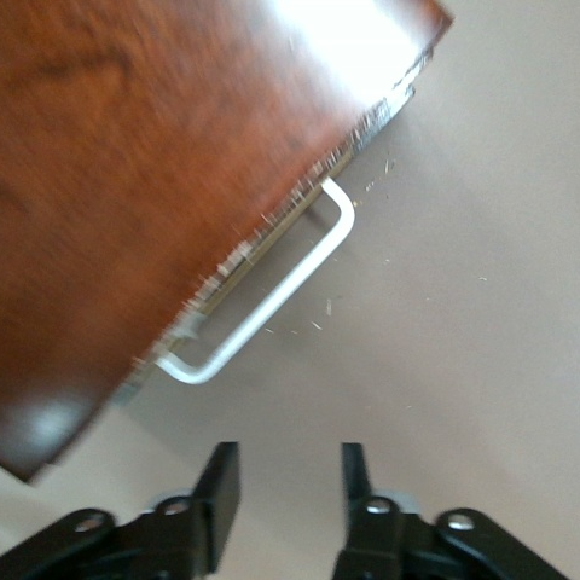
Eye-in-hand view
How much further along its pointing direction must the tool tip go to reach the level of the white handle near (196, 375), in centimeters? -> 20.9 cm forward.
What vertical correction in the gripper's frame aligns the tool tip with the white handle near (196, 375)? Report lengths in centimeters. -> It's 2.0 cm down in the gripper's frame.
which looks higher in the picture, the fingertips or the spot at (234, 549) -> In the picture, the fingertips appear higher than the spot at (234, 549).
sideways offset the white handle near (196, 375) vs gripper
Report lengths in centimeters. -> Approximately 8.6 cm left.
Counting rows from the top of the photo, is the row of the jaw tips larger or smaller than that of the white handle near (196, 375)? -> The row number is larger for the jaw tips.
